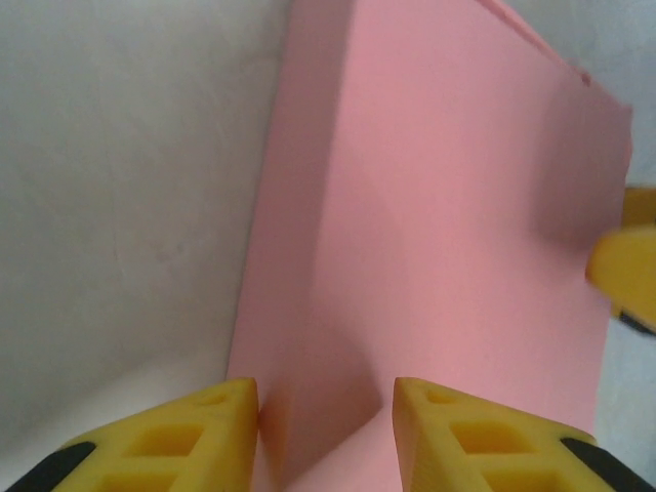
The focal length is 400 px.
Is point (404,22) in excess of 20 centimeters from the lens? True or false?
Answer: false
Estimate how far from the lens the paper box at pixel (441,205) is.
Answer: about 10.6 centimeters
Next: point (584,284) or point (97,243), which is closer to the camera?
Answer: point (97,243)
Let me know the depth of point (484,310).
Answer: about 11.9 centimeters
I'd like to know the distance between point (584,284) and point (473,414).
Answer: about 11.1 centimeters
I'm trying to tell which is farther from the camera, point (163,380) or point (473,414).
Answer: point (163,380)
